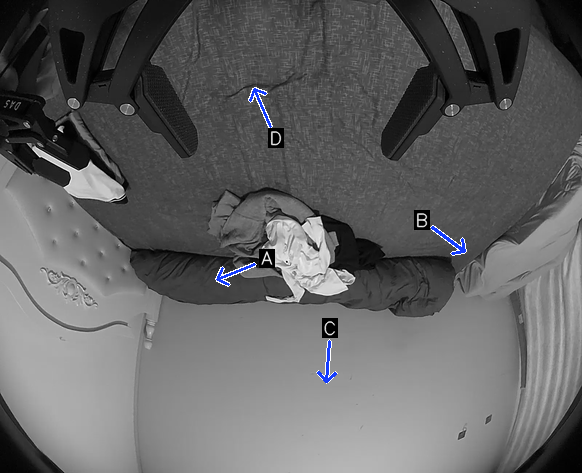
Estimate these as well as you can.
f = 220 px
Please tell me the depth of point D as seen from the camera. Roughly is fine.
around 38 cm
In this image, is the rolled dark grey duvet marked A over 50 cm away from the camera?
yes
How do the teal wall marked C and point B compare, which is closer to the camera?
point B
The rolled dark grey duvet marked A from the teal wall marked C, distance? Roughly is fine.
around 84 cm
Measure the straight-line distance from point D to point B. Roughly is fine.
around 116 cm
